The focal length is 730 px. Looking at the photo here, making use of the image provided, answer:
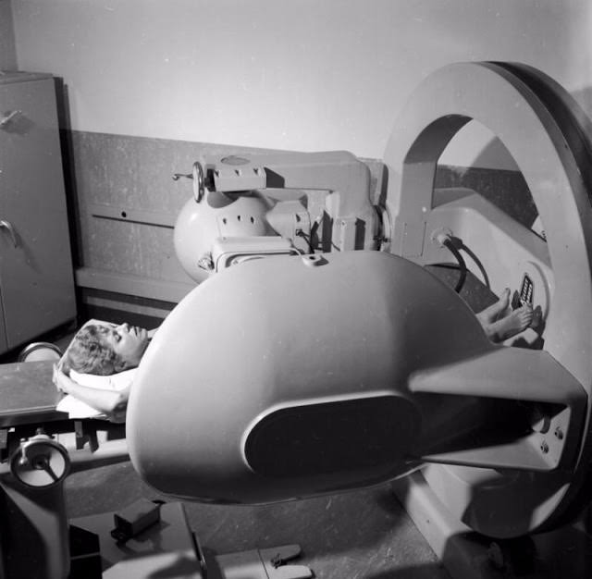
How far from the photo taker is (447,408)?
4.52ft

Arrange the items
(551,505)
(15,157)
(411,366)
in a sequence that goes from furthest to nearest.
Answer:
(15,157)
(551,505)
(411,366)

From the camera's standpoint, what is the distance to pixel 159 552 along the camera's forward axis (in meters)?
2.02

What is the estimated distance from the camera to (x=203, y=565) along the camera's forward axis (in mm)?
2061

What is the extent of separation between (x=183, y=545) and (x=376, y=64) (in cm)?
200

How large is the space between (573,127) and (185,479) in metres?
1.05

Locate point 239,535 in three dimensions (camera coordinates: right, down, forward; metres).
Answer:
(-0.19, 0.80, 2.38)

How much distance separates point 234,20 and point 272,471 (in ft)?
7.88

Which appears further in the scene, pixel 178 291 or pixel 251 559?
pixel 178 291

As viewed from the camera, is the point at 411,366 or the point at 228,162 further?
the point at 228,162

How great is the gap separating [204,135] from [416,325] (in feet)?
7.67

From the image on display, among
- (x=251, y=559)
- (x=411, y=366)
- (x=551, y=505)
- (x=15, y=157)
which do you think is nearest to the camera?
(x=411, y=366)

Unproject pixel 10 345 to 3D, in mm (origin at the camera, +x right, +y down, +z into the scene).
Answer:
(-1359, 266, 3461)

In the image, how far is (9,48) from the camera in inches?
142

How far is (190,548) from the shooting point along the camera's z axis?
6.71 ft

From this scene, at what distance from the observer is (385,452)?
4.45ft

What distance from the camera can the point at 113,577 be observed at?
6.31ft

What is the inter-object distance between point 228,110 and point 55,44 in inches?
38.1

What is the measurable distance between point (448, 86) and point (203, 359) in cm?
107

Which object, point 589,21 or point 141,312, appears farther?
point 141,312

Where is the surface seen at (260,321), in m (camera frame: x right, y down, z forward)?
(-0.06, 0.05, 1.24)

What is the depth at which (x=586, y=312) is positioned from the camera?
144 centimetres

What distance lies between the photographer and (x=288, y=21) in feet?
10.1
